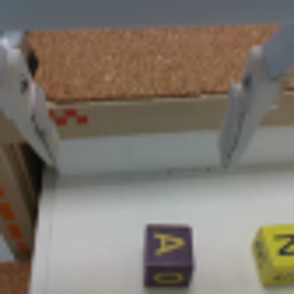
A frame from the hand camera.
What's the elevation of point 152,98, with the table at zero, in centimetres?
10.3
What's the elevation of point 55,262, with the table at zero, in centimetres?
0.0
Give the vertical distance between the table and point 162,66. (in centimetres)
10.8
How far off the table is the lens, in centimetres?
28.7
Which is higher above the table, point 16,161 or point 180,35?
point 180,35
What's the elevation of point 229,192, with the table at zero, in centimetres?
0.0
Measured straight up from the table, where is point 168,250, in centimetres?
3.5
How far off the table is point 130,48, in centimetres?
10.8
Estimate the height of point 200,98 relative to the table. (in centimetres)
10.3
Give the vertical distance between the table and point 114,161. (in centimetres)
1.8
